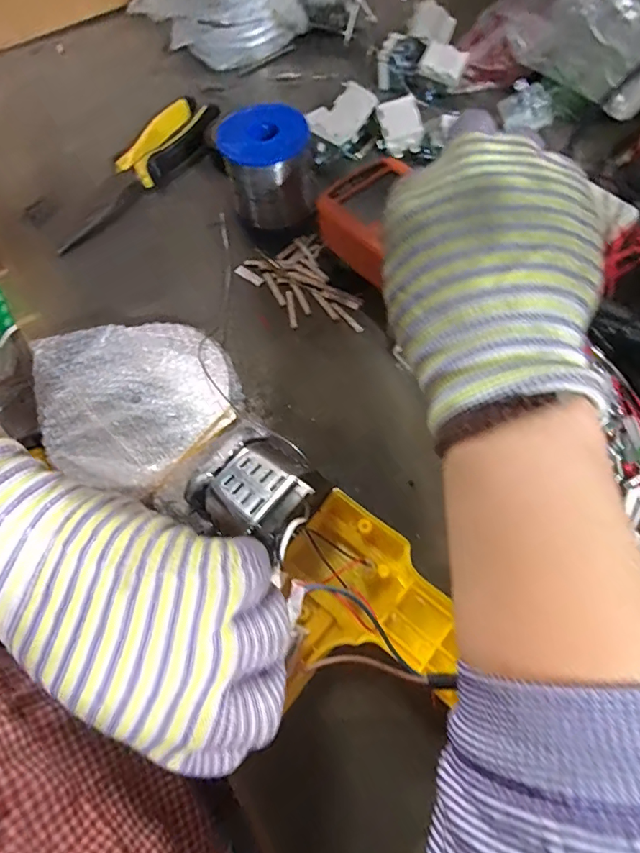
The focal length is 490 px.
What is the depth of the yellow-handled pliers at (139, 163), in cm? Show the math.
Edges: (60, 248), (218, 115)
Actual size across the line of sight: about 17.6 cm
Apparent size = sqrt((218 - 60)^2 + (248 - 115)^2) = 207 px
Depth = focal length * actual size / apparent size = 490 * 17.6 / 207 = 41.7 cm
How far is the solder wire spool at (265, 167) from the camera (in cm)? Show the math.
Edges: (265, 103), (264, 230)
Actual size across the line of sight: about 9.8 cm
Apparent size = sqrt((265 - 264)^2 + (230 - 103)^2) = 127 px
Depth = focal length * actual size / apparent size = 490 * 9.8 / 127 = 37.8 cm
